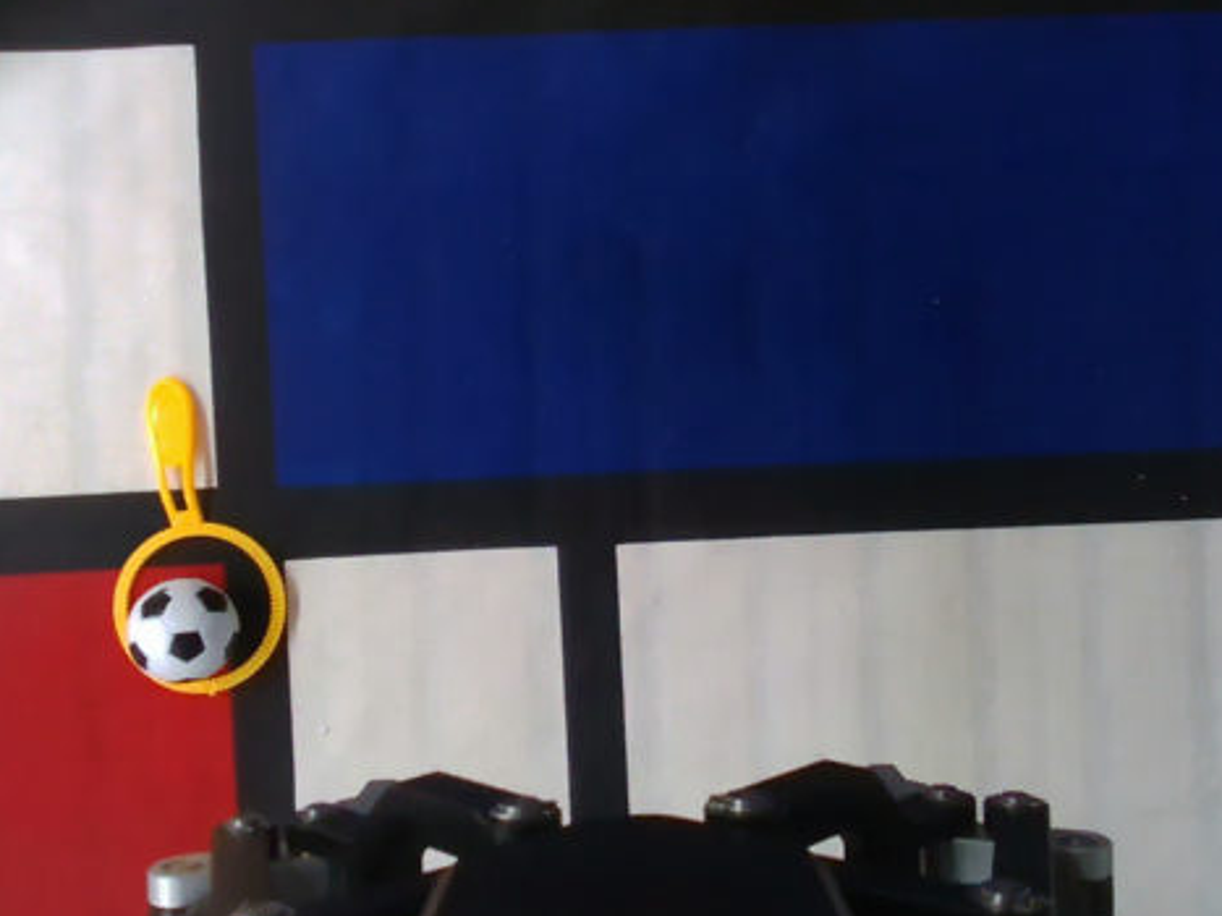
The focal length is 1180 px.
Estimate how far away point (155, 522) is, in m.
0.423
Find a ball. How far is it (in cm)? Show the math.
Location: (184, 618)
Edge pixels: (184, 579), (184, 679)
Span in pixels = 679 - 579 = 100 px
Actual span ≈ 3.3 cm
Distance from the camera = focal length · actual span / span in pixels = 1180 · 3.3 / 100 = 38.9 cm
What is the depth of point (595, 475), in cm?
42.6
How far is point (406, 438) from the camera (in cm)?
42.5
